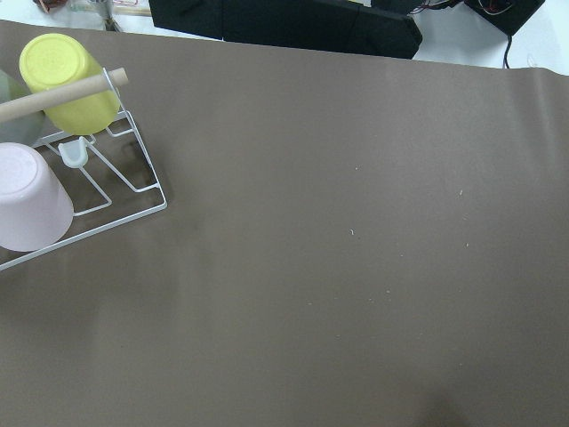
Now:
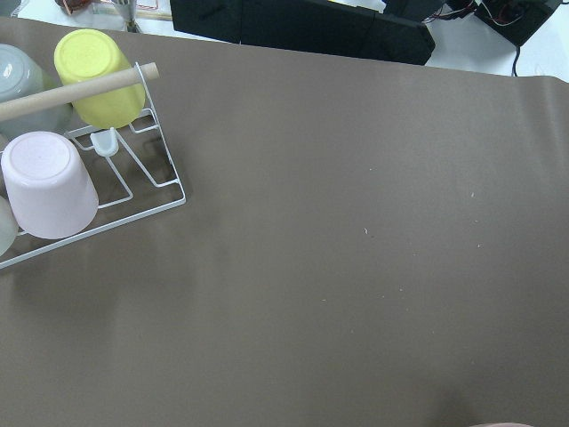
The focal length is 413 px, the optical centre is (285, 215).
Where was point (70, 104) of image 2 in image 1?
[41, 111]
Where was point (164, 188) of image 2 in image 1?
[143, 193]
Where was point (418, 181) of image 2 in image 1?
[405, 180]
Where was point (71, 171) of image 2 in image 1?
[40, 183]
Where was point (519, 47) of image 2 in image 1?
[511, 36]
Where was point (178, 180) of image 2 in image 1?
[158, 184]
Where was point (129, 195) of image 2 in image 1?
[107, 201]
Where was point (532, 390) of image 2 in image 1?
[521, 391]
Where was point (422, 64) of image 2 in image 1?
[409, 58]
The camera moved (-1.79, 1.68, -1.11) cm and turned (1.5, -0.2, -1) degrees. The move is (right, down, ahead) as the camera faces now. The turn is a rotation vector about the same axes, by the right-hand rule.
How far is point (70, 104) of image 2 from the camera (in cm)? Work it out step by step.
In image 1: (41, 111)
Lens distortion: small
Corrected for the turn = (41, 111) rotated by (-1.5, 0.2, 1) degrees = (46, 118)
Parallax in x = 46 − 70 = -24 px
Pixels from centre = 46 − 285 = -239 px
Depth = (focal length × move right − pixels from centre × move ahead) / parallax = (413 × (-1.79) − (-239) × (-1.11)) / (-24) = (-739.27 − 265.29) / (-24) = -1004.56 / (-24) = 41.9 cm
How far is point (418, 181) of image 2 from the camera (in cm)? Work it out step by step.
In image 1: (405, 180)
Lens distortion: small
Corrected for the turn = (405, 180) rotated by (-1.5, 0.2, 1) degrees = (407, 193)
Parallax in y = 193 − 181 = 12 px
Pixels from centre = 193 − 215 = -22 px
Depth = (focal length × move down − pixels from centre × move ahead) / parallax = (413 × 1.68 − (-22) × (-1.11)) / 12 = (693.84 − 24.42) / 12 = 669.42 / 12 = 55.8 cm
